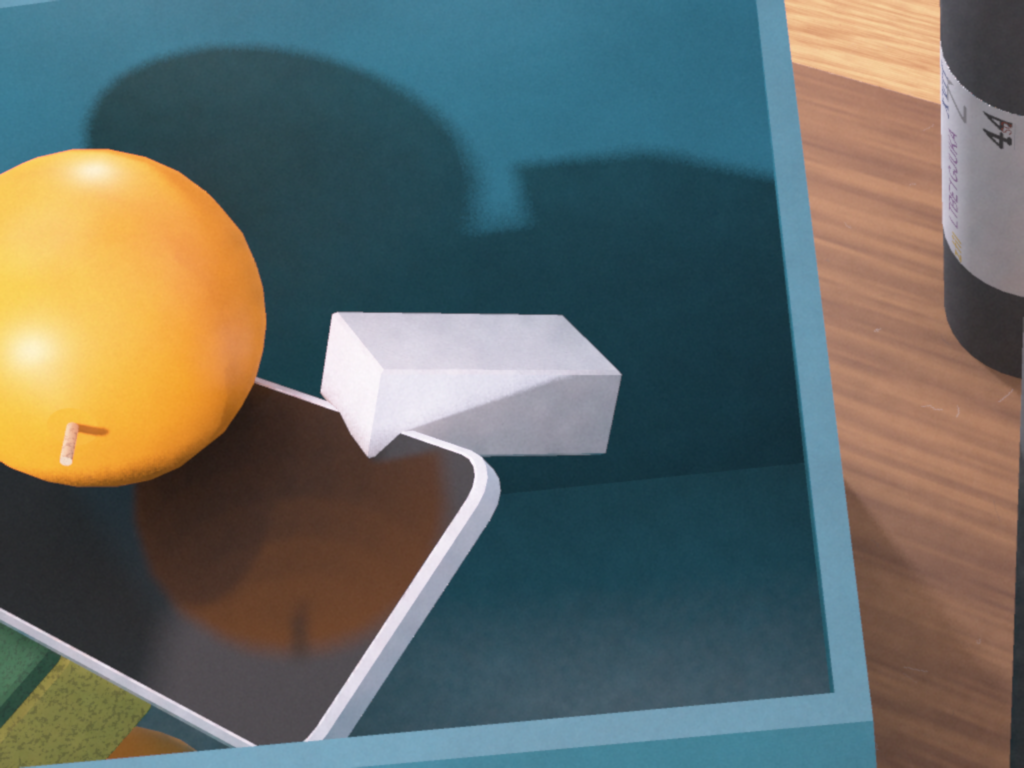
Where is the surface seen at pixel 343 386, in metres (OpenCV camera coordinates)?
(-0.036, 0.001, 0.495)

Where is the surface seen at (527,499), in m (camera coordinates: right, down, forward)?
(0.005, 0.034, 0.672)

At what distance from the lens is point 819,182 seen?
728mm

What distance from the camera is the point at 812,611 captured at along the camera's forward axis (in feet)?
2.086

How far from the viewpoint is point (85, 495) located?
0.529 m

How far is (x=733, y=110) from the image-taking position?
542mm

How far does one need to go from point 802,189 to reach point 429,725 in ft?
0.806

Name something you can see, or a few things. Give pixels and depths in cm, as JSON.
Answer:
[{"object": "block", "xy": [471, 382], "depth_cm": 48.3}]

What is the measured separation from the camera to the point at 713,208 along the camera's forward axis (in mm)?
571

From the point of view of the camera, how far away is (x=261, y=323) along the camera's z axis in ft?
1.630

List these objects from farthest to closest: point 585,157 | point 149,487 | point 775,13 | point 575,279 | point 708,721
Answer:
point 575,279, point 585,157, point 149,487, point 775,13, point 708,721

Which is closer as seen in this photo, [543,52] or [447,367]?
[447,367]

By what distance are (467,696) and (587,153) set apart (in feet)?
0.554

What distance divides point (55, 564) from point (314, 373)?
12.4cm

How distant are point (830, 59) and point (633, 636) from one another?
1.032 meters

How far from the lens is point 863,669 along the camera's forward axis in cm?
38.2

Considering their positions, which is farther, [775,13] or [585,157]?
[585,157]

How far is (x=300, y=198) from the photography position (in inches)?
22.23
